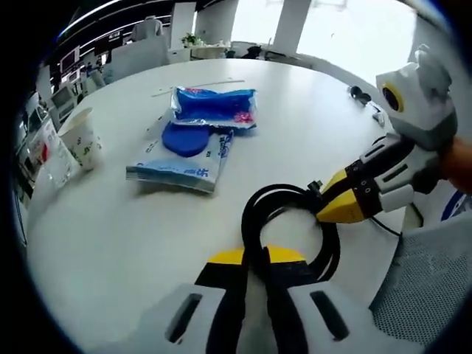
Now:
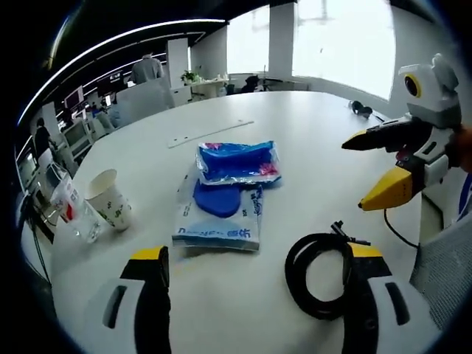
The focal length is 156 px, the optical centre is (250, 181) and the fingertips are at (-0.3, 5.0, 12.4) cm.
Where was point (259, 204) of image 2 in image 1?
[227, 147]
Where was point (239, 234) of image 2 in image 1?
[196, 173]
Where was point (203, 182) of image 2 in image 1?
[174, 122]
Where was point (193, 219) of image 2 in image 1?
[155, 156]
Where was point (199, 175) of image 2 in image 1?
[172, 116]
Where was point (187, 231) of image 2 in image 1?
[144, 166]
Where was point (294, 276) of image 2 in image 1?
[249, 224]
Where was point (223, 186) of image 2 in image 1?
[193, 127]
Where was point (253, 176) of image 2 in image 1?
[226, 121]
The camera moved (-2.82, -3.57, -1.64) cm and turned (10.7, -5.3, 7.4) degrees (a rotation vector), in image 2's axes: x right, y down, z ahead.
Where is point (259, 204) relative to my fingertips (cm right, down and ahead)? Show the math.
Match in image 1: (227, 147)
Lens distortion: small
Corrected for the turn = (227, 147) rotated by (-10.7, 5.3, -7.4) degrees = (240, 179)
Shift in y = 179 - 204 = -25 px
Pixels from centre = 179 - 181 = -2 px
Depth = (focal length * move down - pixels from centre * move ahead) / shift = (156 * (-3.57) - (-2) * (-1.64)) / (-25) = (-556.92 - 3.28) / (-25) = -560.2 / (-25) = 22.4 cm
Right of the camera = (x - centre x) * depth / focal length = (259 - 250) * 22.4 / 156 = 1.3 cm
Down from the camera = (y - centre y) * depth / focal length = (204 - 181) * 22.4 / 156 = 3.3 cm
Offset = (right, down, depth) - fingertips = (1.3, 3.3, 22.4) - (-0.3, 5.0, 12.4) = (1.6, -1.7, 10.0) cm
If I closed now, would that point be between the fingertips? no
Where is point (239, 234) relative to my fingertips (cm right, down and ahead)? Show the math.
Match in image 1: (196, 173)
Lens distortion: small
Corrected for the turn = (196, 173) rotated by (-10.7, 5.3, -7.4) degrees = (212, 208)
Shift in x = 212 - 239 = -27 px
Pixels from centre = 212 - 250 = -38 px
Depth = (focal length * move right - pixels from centre * move ahead) / shift = (156 * (-2.82) - (-38) * (-1.64)) / (-27) = (-439.92 - 62.32) / (-27) = -502.24 / (-27) = 18.6 cm
Right of the camera ≈ -1.4 cm
Down from the camera ≈ 6.5 cm
Offset = (right, down, depth) - fingertips = (-1.4, 6.5, 18.6) - (-0.3, 5.0, 12.4) = (-1.1, 1.5, 6.2) cm
If I closed now, would that point be between the fingertips? no
